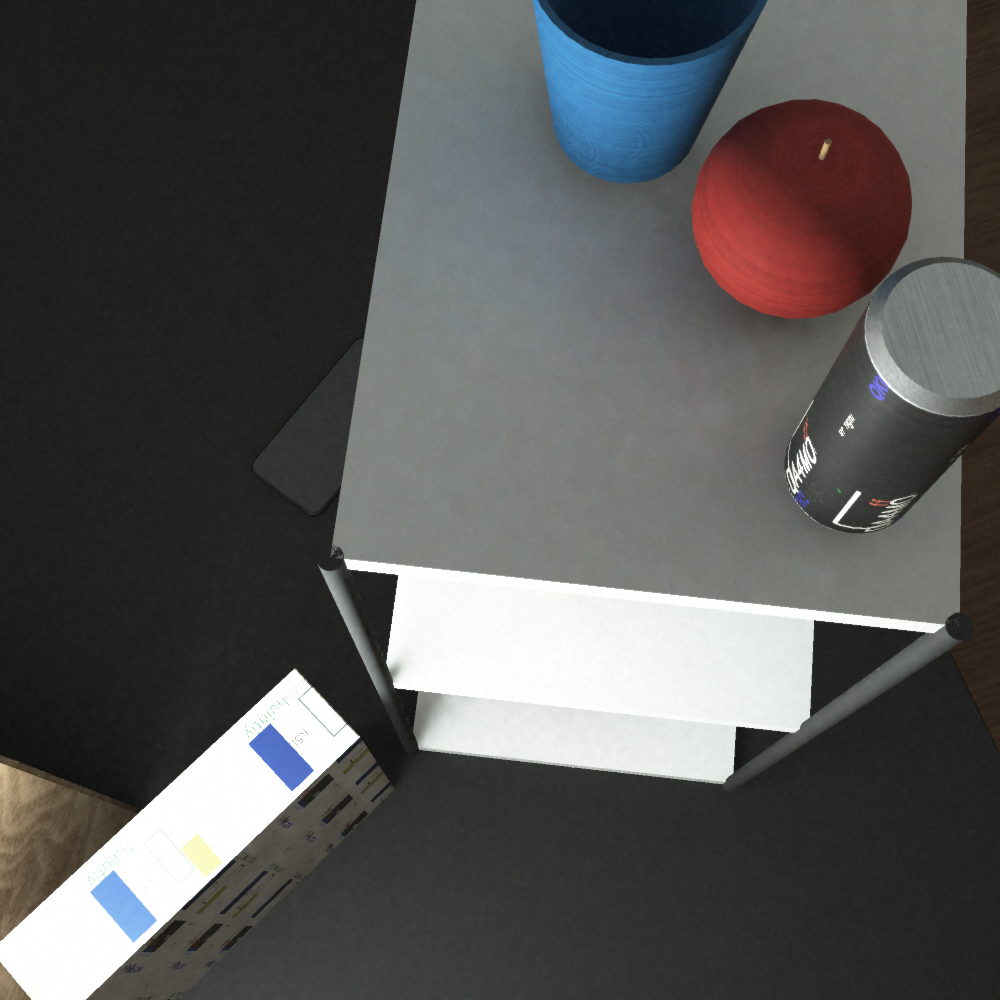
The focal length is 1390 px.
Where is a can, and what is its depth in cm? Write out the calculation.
Location: (900, 396)
Edge pixels: (837, 357), (976, 437)
Span in pixels = sqrt((976 - 837)^2 + (437 - 357)^2) = 160 px
Physical span ≈ 5.1 cm
Depth = focal length * physical span / span in pixels = 1390 * 5.1 / 160 = 44.3 cm
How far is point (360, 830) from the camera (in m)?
1.04
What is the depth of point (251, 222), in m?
1.20
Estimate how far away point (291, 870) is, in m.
0.96
